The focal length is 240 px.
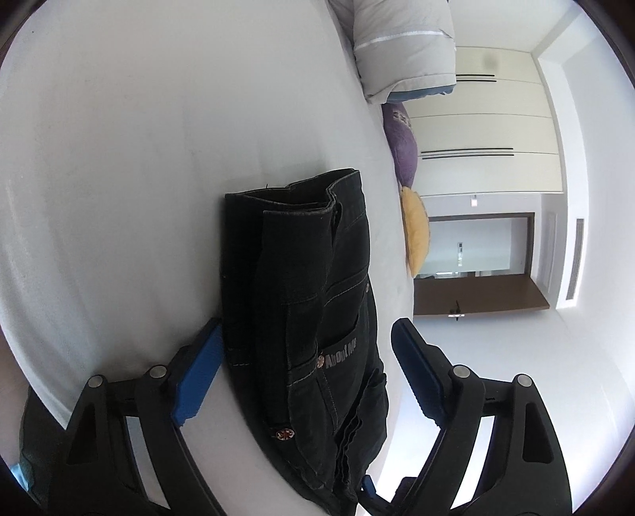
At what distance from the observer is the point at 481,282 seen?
309.9cm

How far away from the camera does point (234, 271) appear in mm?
136

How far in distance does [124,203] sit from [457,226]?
4221 mm

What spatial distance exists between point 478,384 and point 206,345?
4.76 inches

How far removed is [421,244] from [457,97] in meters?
2.007

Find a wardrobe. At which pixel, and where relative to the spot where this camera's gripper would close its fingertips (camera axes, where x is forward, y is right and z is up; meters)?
(487, 119), offset (1.647, 1.859, 1.527)

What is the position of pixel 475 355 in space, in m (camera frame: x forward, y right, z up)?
(2.137, 1.808, -1.036)

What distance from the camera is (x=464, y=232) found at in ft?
11.403

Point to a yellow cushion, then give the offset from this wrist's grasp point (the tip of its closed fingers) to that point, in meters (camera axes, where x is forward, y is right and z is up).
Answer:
(416,234), offset (0.998, 0.513, 0.166)

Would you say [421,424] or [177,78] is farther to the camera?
[421,424]

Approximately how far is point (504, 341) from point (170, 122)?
10.673 feet

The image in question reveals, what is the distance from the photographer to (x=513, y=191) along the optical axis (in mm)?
1965

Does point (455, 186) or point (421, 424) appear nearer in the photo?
point (421, 424)

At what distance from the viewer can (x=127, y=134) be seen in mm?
75

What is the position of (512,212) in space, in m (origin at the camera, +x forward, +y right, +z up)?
(2.536, 2.793, 0.681)

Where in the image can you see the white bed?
(119, 178)

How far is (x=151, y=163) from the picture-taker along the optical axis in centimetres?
8.9

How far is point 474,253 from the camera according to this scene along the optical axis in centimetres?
355.0

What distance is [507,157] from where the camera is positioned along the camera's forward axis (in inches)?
73.04

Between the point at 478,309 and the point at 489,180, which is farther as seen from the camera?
the point at 478,309

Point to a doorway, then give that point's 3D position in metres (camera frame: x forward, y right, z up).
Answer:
(476, 246), at (3.493, 2.771, 0.251)
